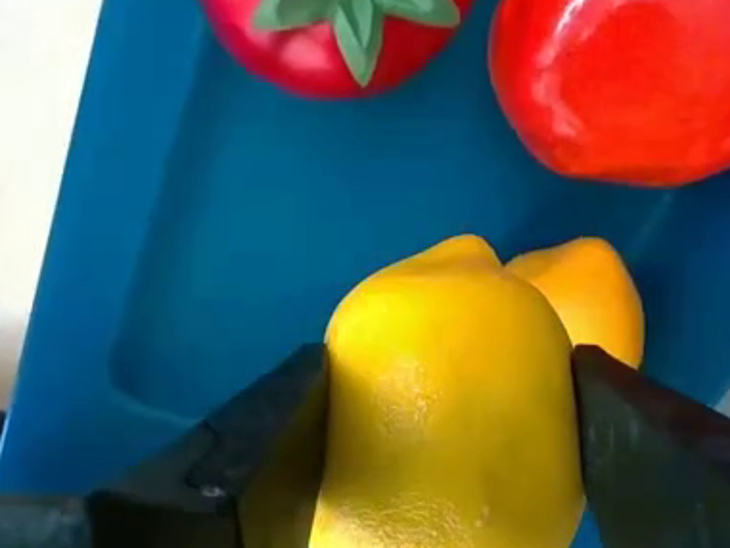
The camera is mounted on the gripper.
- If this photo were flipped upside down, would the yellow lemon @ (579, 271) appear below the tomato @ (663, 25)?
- no
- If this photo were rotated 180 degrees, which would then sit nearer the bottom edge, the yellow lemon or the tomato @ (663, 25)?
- the tomato
